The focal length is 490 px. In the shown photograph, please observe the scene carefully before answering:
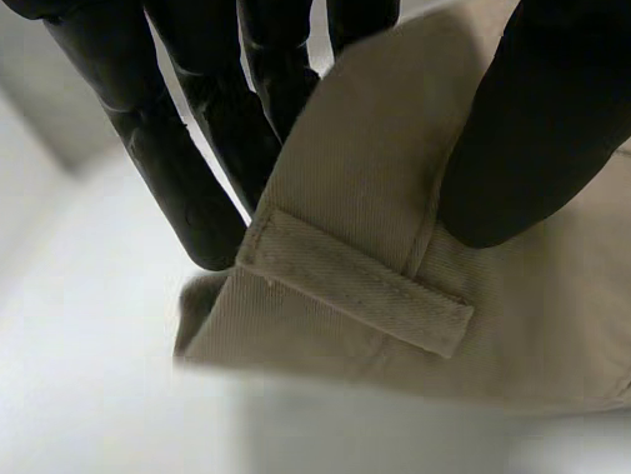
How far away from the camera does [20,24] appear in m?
0.624

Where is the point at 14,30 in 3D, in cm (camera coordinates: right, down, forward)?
(-36.4, -25.0, 62.6)

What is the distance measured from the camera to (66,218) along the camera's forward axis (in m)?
0.566

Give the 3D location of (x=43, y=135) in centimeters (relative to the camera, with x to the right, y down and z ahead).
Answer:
(-36.5, -13.6, 68.5)

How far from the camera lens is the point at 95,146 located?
706 millimetres

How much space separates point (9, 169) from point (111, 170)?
0.109 metres

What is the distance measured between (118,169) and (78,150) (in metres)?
0.115

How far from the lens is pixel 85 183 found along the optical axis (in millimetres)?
631

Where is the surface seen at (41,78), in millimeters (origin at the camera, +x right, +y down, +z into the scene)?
(-349, -203, 655)

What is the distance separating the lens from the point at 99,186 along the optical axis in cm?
60.6

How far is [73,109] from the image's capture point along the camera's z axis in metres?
0.679

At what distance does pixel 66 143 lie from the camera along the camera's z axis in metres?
0.698

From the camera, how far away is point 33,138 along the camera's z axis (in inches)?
26.32

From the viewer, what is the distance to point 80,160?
70.9cm
